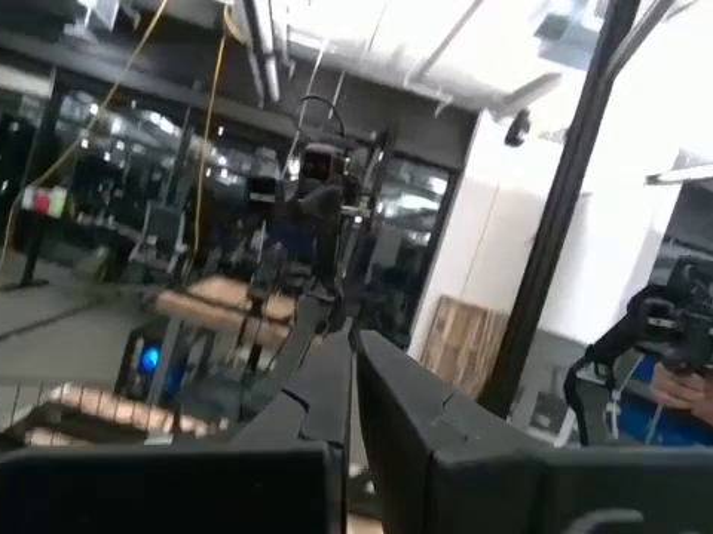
Prompt: how far away is the spot at (106,333) from the camera in this shot
A: 377 centimeters
B: 575 centimeters
Response: A

Prompt: Which would the camera see as farther away: the spot at (9,358) or the spot at (621,25)?
A: the spot at (621,25)
B: the spot at (9,358)
Response: B

Prompt: In this picture, how far from the camera is the spot at (67,269)?
A: 459 centimeters
B: 806 centimeters
Response: A

Prompt: Find the depth of the spot at (602,203).
A: 1276 centimeters
B: 770 centimeters
C: 465 centimeters
D: 280 centimeters
Response: C

Prompt: How far away from the viewer does the spot at (303,79) sit?
A: 231 centimeters
B: 1055 centimeters
C: 494 centimeters
D: 2254 centimeters
Response: C

